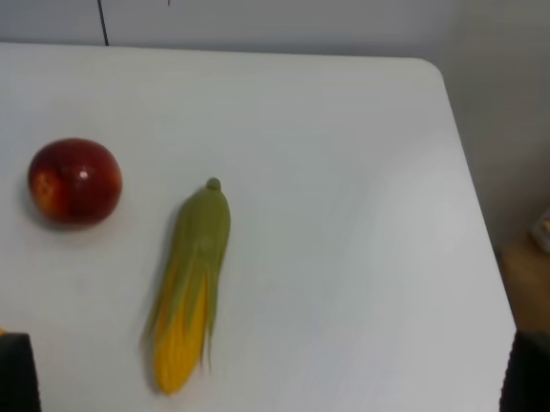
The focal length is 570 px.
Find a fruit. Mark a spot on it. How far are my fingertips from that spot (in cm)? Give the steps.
Where the fingertips would meet: at (280, 380), depth ~ 12.0 cm
Fruit: at (74, 180), depth ~ 47.5 cm
Ahead = object depth - fingertip depth = 47.5 - 12.0 = 35.5 cm
Right of the fingertips ~ -15.5 cm
Down from the fingertips ~ -7.3 cm
Straight-line distance = sqrt(ahead**2 + right**2 + down**2) = sqrt(35.5**2 + (-15.5)**2 + (-7.3)**2) = 39.4 cm
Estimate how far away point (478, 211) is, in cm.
57.2
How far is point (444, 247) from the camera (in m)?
0.547
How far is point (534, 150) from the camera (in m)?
0.903
